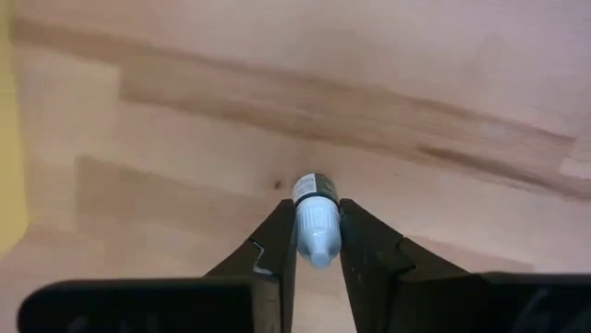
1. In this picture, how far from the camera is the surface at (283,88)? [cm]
12.0
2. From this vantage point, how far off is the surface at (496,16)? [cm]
10.5
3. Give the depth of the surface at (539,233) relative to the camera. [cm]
13.1
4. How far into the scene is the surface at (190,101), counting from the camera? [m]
0.125
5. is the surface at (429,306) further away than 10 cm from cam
No
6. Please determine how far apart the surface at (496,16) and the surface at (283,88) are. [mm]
80
